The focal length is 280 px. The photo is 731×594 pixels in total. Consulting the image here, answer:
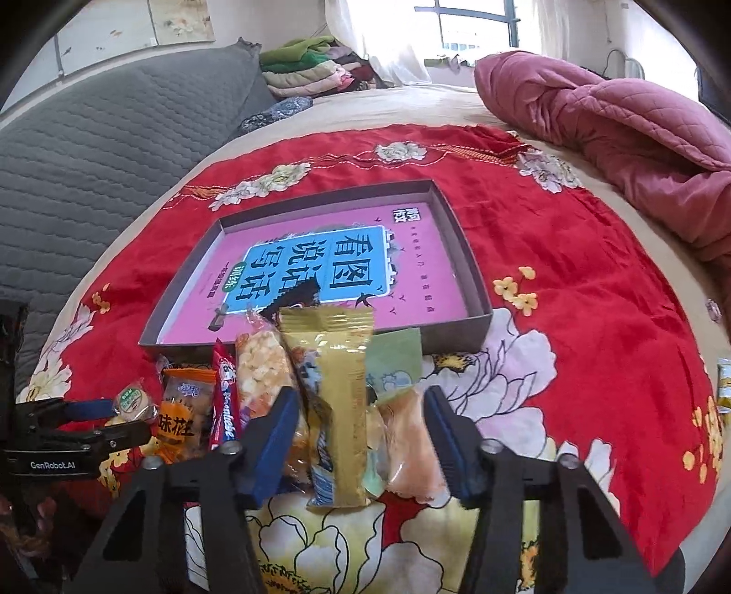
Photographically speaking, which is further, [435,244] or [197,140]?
[197,140]

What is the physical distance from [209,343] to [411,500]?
0.576ft

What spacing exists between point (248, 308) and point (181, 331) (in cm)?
8.1

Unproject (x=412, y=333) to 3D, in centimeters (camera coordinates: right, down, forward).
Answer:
(2.8, 0.8, 15.7)

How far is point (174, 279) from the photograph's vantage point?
266 mm

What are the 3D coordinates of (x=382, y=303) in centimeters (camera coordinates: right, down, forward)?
(1.6, -1.4, 22.9)

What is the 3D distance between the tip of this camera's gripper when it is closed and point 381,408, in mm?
29

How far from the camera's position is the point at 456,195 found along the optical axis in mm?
326

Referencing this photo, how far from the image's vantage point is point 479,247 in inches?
10.08

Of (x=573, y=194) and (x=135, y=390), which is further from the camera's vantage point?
(x=573, y=194)

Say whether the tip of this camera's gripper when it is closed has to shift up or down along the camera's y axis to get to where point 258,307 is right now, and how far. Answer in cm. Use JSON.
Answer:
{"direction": "up", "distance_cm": 4.8}

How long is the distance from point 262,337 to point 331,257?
14.8 cm

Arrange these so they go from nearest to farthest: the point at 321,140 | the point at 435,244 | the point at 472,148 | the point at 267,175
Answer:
the point at 435,244 → the point at 472,148 → the point at 267,175 → the point at 321,140

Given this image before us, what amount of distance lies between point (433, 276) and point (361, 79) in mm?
2022

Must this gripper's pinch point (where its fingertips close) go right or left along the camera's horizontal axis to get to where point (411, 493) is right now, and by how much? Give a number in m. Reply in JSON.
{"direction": "right", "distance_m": 0.023}

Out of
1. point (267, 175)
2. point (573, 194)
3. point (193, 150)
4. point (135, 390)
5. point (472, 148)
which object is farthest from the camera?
point (193, 150)

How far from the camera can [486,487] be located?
0.061 m

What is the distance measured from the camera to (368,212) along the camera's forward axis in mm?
331

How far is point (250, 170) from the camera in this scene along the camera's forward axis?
0.525 m

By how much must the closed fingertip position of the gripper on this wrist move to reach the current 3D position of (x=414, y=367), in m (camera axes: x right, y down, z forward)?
(0.028, -0.010, 0.023)

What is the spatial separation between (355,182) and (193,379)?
340mm

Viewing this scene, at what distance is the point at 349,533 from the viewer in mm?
121

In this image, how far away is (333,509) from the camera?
13.3cm

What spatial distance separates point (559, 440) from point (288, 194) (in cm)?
45.0

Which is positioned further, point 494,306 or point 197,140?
point 197,140

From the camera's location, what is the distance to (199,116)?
77.2 centimetres

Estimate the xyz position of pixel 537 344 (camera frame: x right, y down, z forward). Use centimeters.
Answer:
(12.4, 1.8, 17.1)
